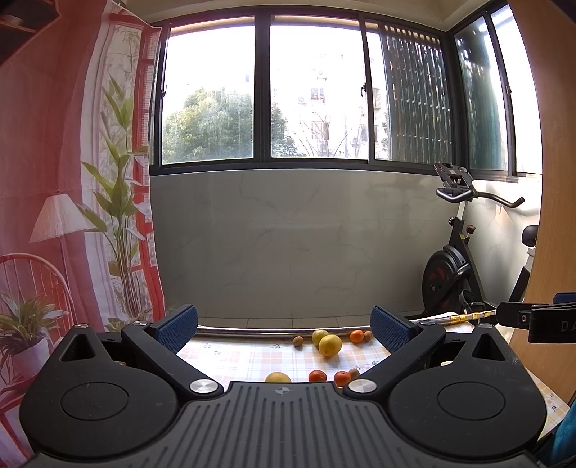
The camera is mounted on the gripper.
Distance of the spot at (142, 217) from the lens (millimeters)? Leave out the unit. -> 999
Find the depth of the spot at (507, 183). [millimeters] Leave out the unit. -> 1089
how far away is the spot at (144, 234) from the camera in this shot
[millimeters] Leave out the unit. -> 1017
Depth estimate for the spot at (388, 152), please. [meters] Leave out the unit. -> 1.736
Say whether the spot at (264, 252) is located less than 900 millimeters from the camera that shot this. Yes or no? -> no
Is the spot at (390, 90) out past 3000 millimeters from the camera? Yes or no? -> no
